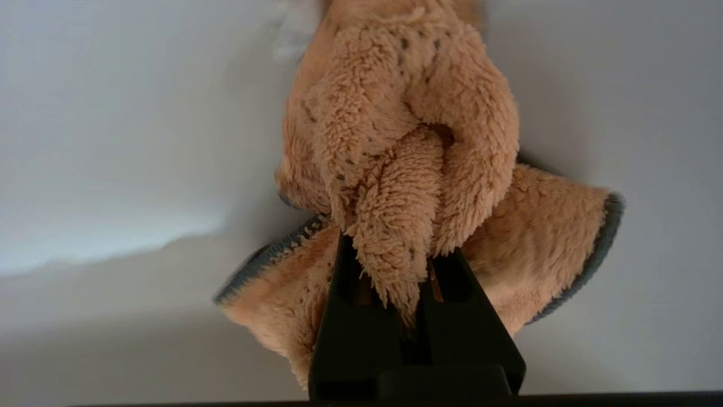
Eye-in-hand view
The z-distance from the camera to point x=75, y=74 is 13cm.
Between point x=20, y=43 and point x=13, y=198, the greater distance from the camera belongs to point x=13, y=198.
Going straight from point x=20, y=43 to point x=90, y=34 covers 2cm.
The camera is separated from point x=33, y=210 by 15cm.
The z-distance from the camera to point x=36, y=160 is 14cm.
